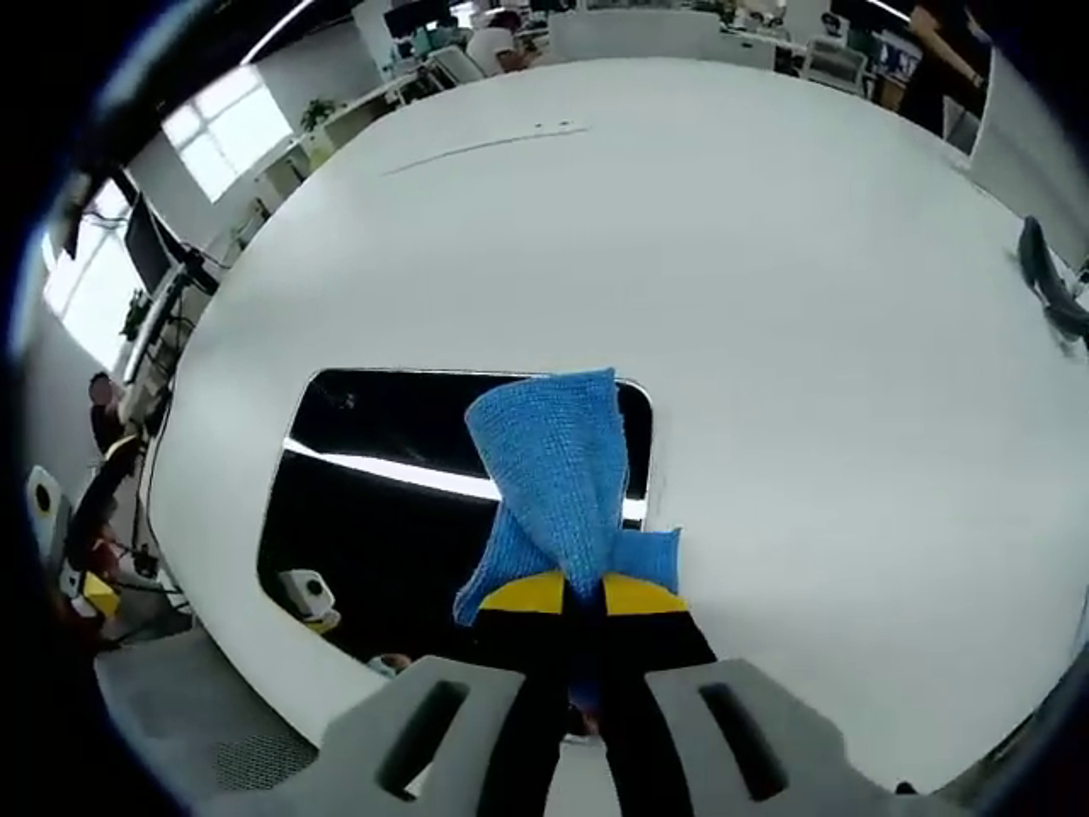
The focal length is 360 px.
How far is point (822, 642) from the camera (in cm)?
10.0
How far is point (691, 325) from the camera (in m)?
0.171
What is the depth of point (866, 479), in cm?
12.3
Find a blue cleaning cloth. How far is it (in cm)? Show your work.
Location: (547, 433)
Endpoints: (537, 377), (567, 581)
Apparent size = sqrt((567 - 537)^2 + (581 - 377)^2) = 206 px
Actual size ≈ 6.6 cm
Distance from the camera = focal length * actual size / apparent size = 360 * 6.6 / 206 = 11.5 cm
